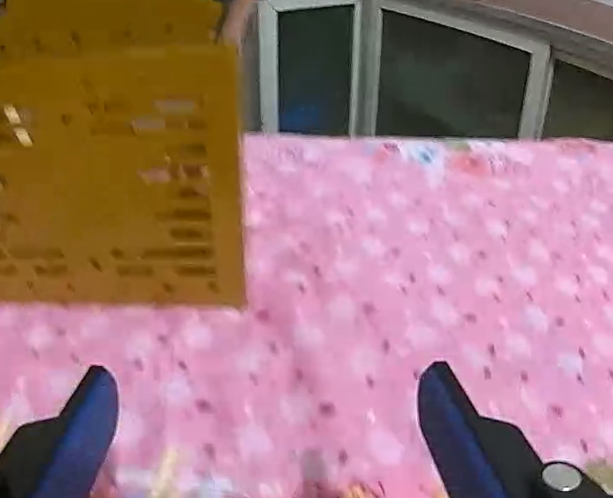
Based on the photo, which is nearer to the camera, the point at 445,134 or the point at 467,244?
the point at 467,244

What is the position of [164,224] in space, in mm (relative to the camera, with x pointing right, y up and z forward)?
(-64, 11, 237)

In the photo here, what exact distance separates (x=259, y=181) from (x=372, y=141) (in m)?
0.11

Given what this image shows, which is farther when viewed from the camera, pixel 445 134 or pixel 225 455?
pixel 445 134

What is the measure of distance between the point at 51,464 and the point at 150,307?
0.19 metres

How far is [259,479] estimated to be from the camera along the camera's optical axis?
0.19 meters

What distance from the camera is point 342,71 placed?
4.493 ft

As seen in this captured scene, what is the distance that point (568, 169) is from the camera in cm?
39.9

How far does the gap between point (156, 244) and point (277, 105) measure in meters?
1.12

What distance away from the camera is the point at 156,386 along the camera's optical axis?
22.0cm

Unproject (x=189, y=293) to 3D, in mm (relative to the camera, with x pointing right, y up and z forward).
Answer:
(-57, -22, 259)

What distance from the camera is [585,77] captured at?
89.7 cm

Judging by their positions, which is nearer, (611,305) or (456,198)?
(611,305)

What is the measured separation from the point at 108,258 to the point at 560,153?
1.212ft

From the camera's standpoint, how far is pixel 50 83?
0.629ft

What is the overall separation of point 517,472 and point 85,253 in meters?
0.22

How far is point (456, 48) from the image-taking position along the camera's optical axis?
111.7 centimetres

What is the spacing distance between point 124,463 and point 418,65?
1227 mm

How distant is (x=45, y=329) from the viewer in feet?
0.79

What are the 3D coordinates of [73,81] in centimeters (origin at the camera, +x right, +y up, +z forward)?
(-9.2, 6.6, 19.3)

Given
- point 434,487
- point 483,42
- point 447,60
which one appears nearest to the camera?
point 434,487

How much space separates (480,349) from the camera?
242mm

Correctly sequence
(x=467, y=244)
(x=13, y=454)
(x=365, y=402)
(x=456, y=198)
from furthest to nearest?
(x=456, y=198)
(x=467, y=244)
(x=365, y=402)
(x=13, y=454)
